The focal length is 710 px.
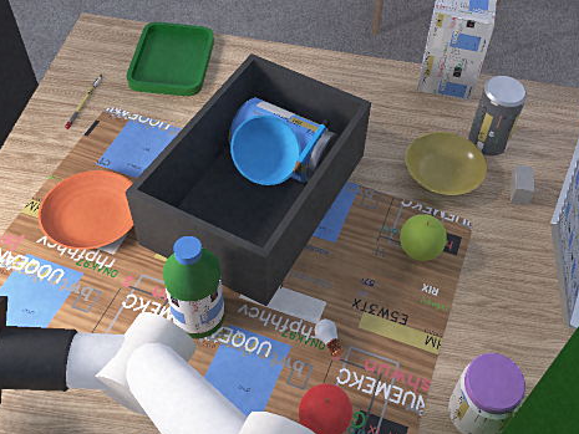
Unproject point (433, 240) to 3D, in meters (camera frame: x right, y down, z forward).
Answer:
(0.196, 0.032, 0.948)

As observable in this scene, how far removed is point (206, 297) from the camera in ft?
2.782

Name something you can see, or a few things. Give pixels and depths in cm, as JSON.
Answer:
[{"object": "bottle", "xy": [194, 287], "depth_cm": 82.9}, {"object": "can", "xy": [497, 115], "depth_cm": 102.9}, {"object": "bowl", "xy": [265, 149], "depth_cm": 100.2}, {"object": "bulb", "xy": [329, 336], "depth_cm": 90.0}]

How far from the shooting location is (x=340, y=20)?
2575 millimetres

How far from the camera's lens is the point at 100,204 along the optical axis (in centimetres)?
103.6

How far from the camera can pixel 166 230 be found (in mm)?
929

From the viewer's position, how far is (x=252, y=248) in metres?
0.859

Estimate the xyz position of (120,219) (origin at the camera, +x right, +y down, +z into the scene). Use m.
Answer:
(-0.234, 0.002, 1.022)

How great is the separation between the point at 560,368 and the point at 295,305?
1.804 ft

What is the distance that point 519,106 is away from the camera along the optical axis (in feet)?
3.333

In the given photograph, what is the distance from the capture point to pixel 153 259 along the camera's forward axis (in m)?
0.990

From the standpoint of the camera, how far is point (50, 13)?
8.365 feet
